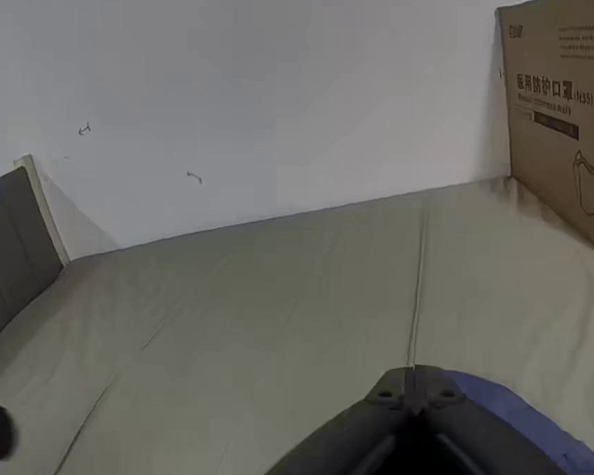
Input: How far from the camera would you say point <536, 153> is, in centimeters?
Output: ~84.5 centimeters
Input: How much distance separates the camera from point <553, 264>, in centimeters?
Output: ~60.7 centimeters
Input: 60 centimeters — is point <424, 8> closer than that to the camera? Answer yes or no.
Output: no
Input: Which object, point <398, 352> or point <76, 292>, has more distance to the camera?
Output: point <76, 292>
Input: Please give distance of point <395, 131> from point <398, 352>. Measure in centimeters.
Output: ~70.6 centimeters
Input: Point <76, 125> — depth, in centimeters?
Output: ~115.3 centimeters
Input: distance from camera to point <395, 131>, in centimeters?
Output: ~105.8 centimeters
